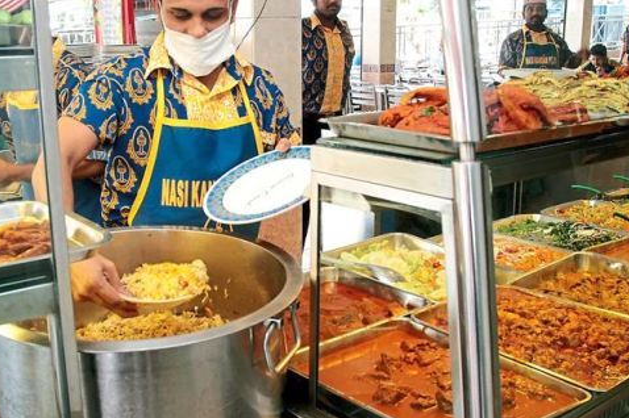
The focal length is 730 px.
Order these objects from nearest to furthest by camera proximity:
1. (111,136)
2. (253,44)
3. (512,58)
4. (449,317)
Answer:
(449,317), (512,58), (111,136), (253,44)

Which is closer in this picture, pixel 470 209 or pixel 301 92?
pixel 470 209

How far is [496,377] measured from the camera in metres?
1.30

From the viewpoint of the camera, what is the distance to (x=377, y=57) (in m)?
11.8

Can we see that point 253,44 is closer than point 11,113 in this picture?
No

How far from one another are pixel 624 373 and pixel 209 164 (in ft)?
4.43

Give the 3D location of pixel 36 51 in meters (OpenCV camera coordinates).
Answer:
(-0.38, -0.22, 0.99)

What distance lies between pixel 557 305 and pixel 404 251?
651 mm

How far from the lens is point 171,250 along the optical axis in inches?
70.8

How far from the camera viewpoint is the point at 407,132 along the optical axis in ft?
4.44

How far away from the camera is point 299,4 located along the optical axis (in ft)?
18.0

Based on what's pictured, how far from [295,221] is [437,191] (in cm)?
360

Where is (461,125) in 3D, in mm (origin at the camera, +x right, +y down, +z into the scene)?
(244, -139, 1226)

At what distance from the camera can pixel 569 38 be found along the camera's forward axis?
227 cm

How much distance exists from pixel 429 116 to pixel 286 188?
515 mm

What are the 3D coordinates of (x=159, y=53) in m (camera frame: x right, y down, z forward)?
(-0.50, -0.51, 2.36)

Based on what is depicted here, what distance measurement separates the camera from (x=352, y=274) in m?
1.59

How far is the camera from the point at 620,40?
2775 mm

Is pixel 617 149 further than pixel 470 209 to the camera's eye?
Yes

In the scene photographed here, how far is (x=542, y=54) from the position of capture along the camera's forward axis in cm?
207

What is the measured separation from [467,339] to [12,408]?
0.78 meters

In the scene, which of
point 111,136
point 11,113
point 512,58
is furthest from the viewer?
point 111,136

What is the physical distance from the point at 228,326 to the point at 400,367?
1.60 feet
